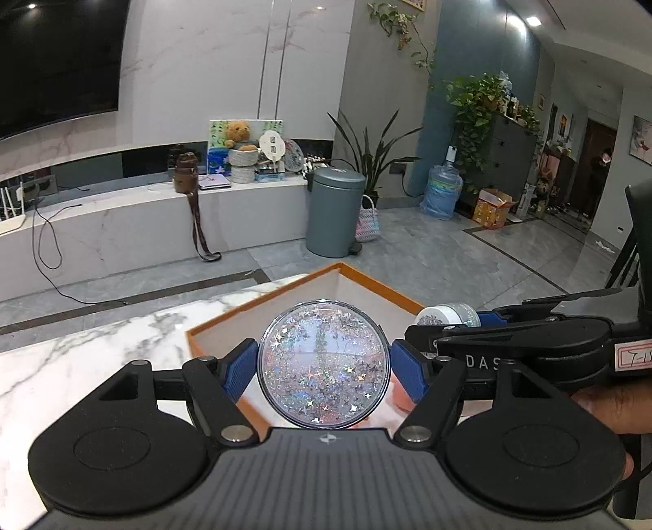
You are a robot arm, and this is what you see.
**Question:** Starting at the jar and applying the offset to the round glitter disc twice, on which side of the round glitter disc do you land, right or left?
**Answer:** left

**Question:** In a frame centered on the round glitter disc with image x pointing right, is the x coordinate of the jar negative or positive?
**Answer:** positive

